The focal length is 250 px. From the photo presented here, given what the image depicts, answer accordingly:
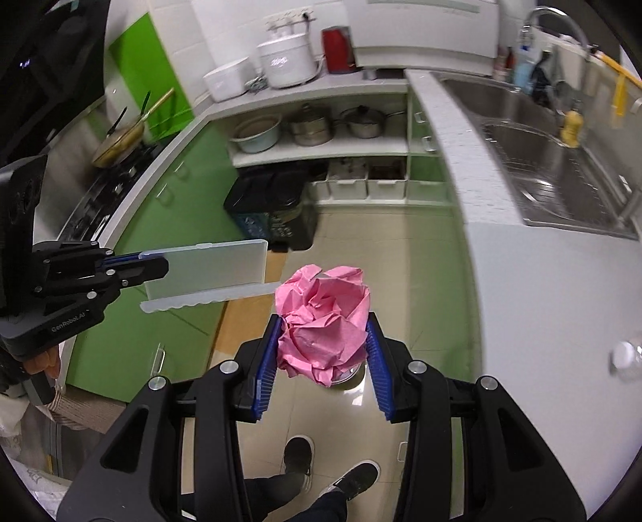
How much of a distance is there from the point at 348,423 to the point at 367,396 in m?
0.138

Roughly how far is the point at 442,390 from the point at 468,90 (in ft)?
3.260

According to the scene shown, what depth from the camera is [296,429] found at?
85.0 centimetres

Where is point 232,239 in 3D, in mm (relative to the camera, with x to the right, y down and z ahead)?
(-482, -109, 1282)

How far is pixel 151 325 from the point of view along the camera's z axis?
72.9cm

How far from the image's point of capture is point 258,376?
0.077 meters

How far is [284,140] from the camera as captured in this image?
4.148ft

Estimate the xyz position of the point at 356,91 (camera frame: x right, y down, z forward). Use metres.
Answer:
(0.134, -0.645, 0.780)

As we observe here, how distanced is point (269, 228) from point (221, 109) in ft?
2.147

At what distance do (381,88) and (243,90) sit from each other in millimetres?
674

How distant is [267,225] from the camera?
1.195 m

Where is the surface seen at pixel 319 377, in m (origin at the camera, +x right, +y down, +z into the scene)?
(-0.001, 0.055, 0.106)

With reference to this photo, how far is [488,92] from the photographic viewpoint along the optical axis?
0.591 m

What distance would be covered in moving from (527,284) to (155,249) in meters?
1.010

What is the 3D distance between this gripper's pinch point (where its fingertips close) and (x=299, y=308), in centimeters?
2.0

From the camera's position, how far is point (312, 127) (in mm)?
1090

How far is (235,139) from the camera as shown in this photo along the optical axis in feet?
3.755

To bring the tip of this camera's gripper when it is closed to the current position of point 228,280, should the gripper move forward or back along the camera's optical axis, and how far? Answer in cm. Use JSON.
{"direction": "forward", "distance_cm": 7.9}

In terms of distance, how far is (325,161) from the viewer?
1.385 meters

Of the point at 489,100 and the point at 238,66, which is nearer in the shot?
the point at 489,100

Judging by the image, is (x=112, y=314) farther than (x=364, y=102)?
No

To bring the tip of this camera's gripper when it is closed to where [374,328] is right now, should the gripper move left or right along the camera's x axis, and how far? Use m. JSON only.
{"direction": "right", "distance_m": 0.022}

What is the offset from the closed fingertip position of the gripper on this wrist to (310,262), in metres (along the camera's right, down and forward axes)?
(-0.056, -0.022, 1.179)

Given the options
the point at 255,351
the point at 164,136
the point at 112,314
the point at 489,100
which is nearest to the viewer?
the point at 255,351

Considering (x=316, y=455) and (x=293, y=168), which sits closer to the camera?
(x=316, y=455)

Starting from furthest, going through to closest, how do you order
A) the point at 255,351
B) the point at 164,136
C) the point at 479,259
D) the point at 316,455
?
the point at 164,136 > the point at 316,455 > the point at 479,259 > the point at 255,351

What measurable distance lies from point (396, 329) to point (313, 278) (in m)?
1.000
